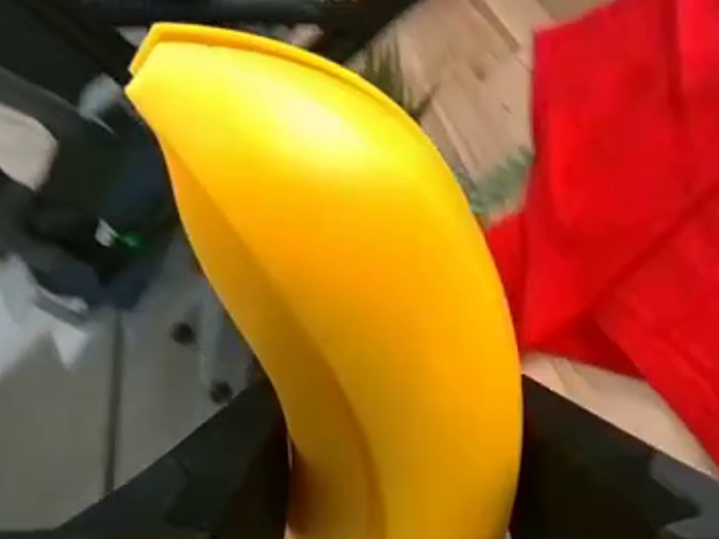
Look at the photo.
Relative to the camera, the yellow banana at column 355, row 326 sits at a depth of 8 cm.
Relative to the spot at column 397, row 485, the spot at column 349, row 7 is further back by 62 cm.
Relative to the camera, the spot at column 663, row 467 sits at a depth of 7 cm.
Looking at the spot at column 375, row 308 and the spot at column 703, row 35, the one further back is the spot at column 703, row 35.
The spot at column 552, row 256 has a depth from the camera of 43 cm.
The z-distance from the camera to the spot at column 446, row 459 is 8 cm.
